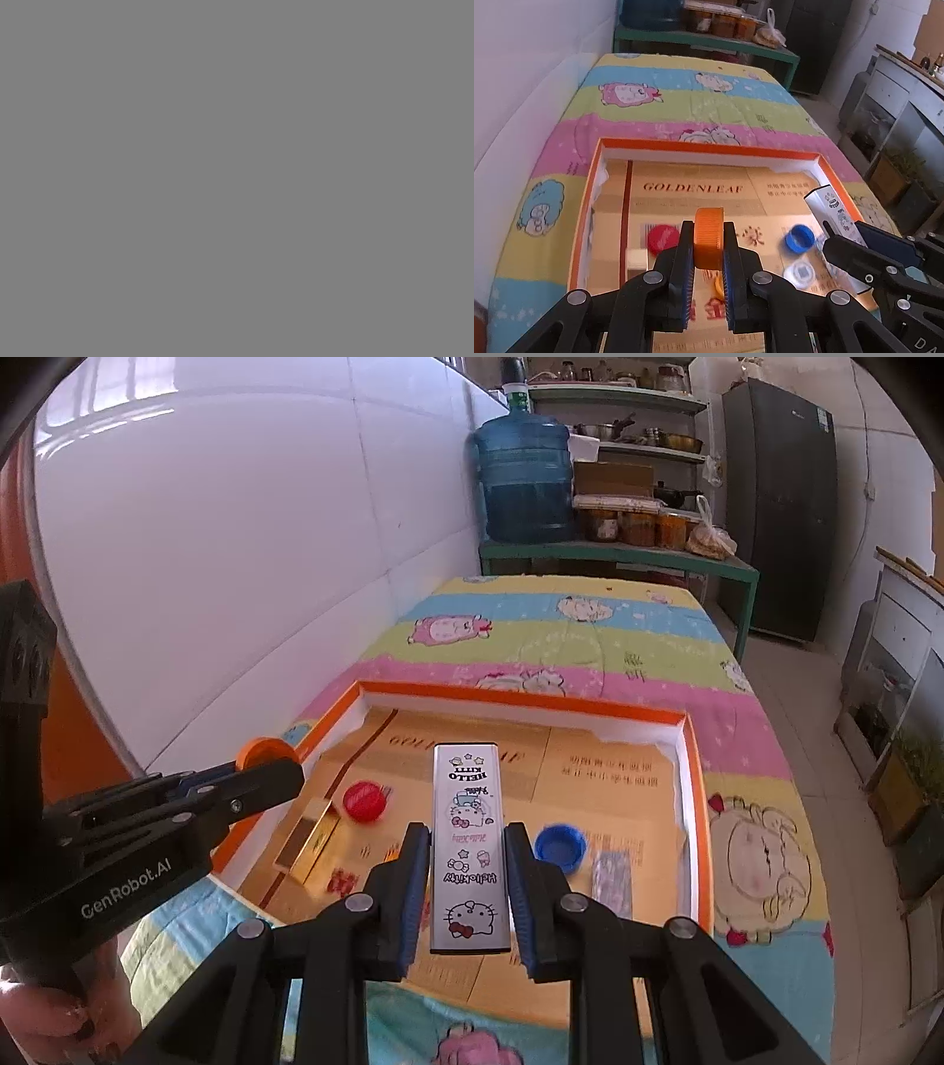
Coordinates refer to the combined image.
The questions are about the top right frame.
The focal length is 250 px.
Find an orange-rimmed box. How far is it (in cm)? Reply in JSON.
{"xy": [710, 146], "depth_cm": 30.4}
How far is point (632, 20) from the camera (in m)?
0.847
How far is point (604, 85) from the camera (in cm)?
44.9
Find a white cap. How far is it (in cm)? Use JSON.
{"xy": [803, 270], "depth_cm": 20.9}
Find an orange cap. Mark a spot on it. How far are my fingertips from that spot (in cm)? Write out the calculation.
Where the fingertips would meet: pixel (709, 228), depth ≈ 13.1 cm
Orange cap: pixel (709, 243), depth ≈ 10.1 cm
Ahead = object depth − fingertip depth = 10.1 − 13.1 = -3.0 cm
Right of the fingertips ≈ 0.0 cm
Down from the fingertips ≈ -0.2 cm
Distance = √(ahead² + right² + down²) = √((-3.0)² + 0.0² + (-0.2)²) = 3.0 cm
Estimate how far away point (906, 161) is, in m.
1.091
